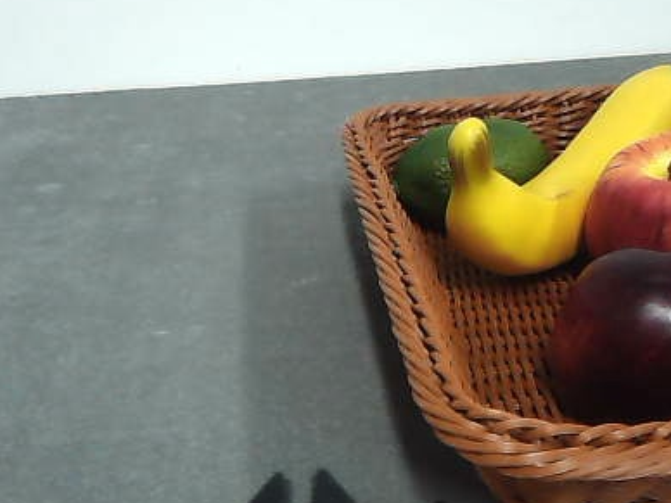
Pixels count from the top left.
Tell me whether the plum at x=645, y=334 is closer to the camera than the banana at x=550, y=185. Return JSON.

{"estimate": true}

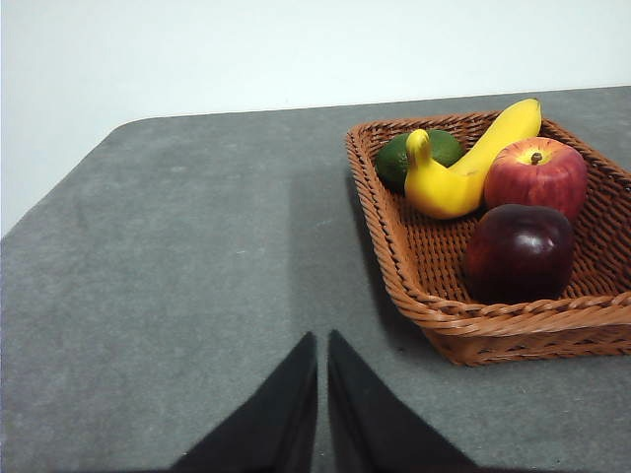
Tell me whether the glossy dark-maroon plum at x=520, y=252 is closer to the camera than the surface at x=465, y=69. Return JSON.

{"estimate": true}

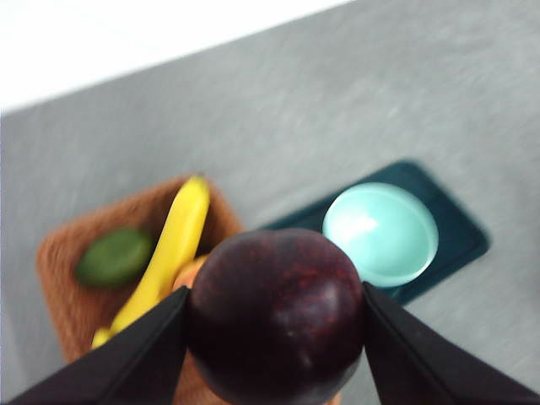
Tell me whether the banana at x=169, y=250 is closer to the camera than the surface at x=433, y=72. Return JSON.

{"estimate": true}

